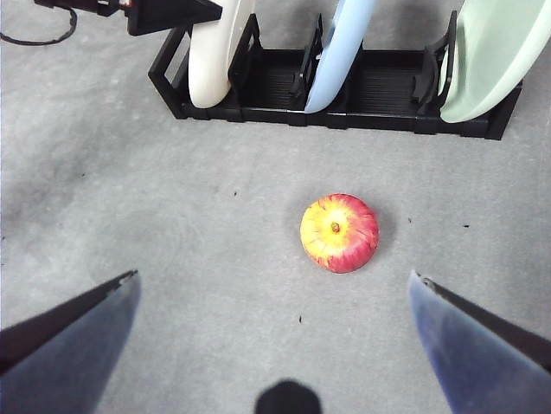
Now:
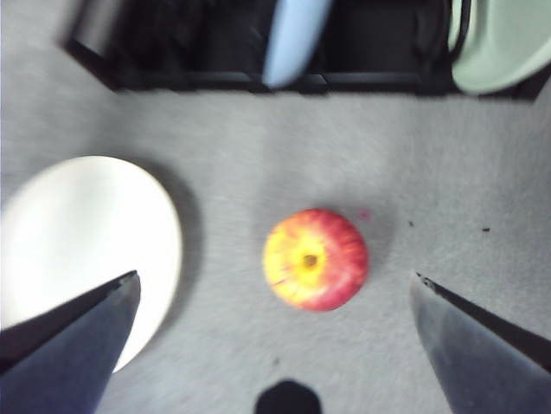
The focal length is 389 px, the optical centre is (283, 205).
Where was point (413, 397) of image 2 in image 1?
[410, 346]
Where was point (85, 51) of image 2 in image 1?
[168, 84]
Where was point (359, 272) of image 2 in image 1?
[372, 236]
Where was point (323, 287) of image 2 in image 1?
[345, 245]
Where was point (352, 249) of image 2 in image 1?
[368, 219]
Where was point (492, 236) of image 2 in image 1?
[471, 231]
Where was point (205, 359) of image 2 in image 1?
[241, 317]
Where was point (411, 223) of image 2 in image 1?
[409, 220]
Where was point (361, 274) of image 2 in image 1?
[374, 239]
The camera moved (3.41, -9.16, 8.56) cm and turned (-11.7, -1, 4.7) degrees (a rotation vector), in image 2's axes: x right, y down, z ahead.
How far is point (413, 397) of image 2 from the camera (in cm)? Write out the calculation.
Match in image 1: (410, 346)
Lens distortion: small
With the camera's turn undone = (410, 346) rotated by (11.7, 1, -4.7) degrees = (419, 251)
Shift in y = 251 - 397 = -146 px
Pixels from centre = 251 - 205 = 46 px
Depth = (focal length × move down - pixels from centre × move ahead) / shift = (389 × (-9.16) - 46 × 8.56) / (-146) = (-3563.24 - 393.76) / (-146) = -3957 / (-146) = 27.1 cm
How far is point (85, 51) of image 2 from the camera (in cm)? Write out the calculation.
Match in image 1: (168, 84)
Lens distortion: small
With the camera's turn undone = (168, 84) rotated by (11.7, 1, -4.7) degrees = (152, 2)
Shift in x = 152 - 85 = 67 px
Pixels from centre = 152 - 283 = -131 px
Depth = (focal length × move right - pixels from centre × move ahead) / shift = (389 × 3.41 - (-131) × 8.56) / 67 = (1326.49 - (-1121.36)) / 67 = 2447.85 / 67 = 36.5 cm
